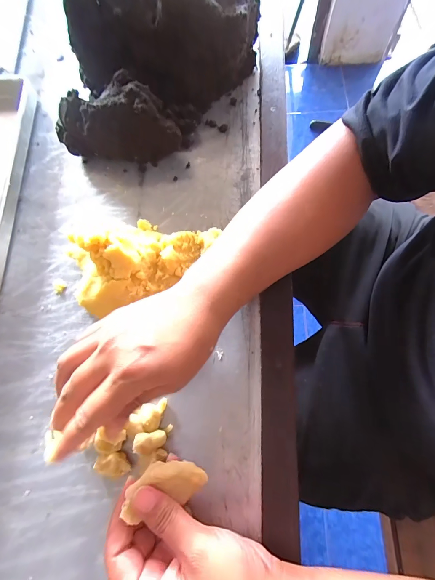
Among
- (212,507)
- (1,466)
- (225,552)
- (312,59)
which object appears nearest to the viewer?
(225,552)

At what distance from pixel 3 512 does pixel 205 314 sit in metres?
0.283

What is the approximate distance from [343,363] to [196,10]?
1.538 ft

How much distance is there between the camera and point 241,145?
0.380 meters

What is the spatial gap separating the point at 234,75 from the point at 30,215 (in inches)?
13.26

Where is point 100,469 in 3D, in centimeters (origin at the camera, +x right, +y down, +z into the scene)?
(-11.1, 17.0, 29.3)

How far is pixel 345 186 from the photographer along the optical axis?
27.1cm

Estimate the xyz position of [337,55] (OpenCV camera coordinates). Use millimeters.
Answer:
(555, -1078, 1225)

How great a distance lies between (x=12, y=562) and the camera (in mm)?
292

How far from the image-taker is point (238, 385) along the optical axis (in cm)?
31.1

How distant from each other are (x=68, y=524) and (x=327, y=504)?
1.050ft

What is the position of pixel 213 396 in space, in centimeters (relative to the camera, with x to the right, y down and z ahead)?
(-0.3, 11.1, 30.8)

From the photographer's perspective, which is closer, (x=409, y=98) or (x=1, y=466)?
(x=409, y=98)

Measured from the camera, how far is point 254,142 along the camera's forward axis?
379 mm

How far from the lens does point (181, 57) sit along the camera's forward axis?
0.364 m

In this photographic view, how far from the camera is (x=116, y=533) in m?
0.229

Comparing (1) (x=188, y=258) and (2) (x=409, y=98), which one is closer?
(2) (x=409, y=98)

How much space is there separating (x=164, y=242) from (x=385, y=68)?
1792 millimetres

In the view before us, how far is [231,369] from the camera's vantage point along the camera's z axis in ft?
1.036

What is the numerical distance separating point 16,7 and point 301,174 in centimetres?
93.4

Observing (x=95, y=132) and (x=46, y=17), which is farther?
(x=46, y=17)

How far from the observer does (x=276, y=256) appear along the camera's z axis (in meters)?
0.268

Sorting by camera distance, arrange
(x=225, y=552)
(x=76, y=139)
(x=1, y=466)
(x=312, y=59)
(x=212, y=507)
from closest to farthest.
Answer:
1. (x=225, y=552)
2. (x=212, y=507)
3. (x=1, y=466)
4. (x=76, y=139)
5. (x=312, y=59)
